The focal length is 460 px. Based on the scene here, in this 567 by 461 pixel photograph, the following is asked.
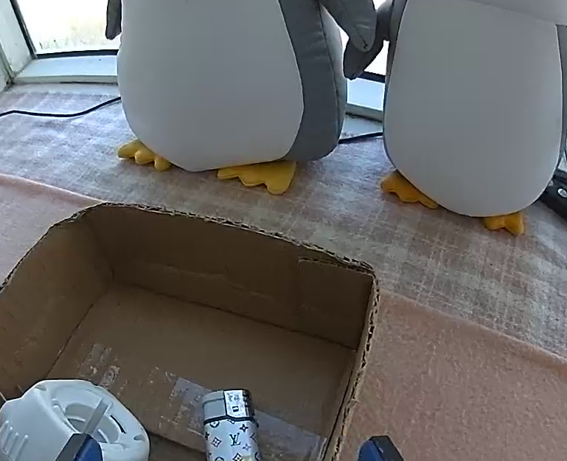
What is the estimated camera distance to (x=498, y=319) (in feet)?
0.798

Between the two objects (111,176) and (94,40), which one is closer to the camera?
(111,176)

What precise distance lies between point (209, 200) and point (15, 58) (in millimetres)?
433

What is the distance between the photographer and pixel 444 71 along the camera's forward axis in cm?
24.3

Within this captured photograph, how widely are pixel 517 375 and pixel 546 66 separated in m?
0.170

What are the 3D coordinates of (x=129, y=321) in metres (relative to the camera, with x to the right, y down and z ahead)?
(-0.087, 0.050, 0.242)

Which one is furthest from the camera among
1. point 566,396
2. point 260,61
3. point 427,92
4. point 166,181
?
point 166,181

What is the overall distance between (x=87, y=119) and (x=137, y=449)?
0.371 meters

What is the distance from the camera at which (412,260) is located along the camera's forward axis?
0.276m

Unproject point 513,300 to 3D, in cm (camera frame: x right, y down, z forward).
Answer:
(14.2, 3.6, 25.3)

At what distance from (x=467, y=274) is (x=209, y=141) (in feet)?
0.633

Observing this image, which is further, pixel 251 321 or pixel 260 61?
pixel 260 61

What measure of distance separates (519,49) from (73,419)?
28.8 cm

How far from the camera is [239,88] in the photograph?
0.287 m

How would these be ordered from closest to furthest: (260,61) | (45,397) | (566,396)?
(45,397) < (566,396) < (260,61)

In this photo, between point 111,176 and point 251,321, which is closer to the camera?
point 251,321

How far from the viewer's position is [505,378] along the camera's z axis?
21.4 cm

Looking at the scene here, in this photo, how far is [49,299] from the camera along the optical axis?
21.9 cm

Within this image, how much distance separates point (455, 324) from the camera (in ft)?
0.782

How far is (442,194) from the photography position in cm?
29.1

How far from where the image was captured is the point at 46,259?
0.710 ft

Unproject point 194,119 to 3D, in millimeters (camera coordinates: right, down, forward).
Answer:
(-60, -78, 307)

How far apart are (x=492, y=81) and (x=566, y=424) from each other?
0.617ft
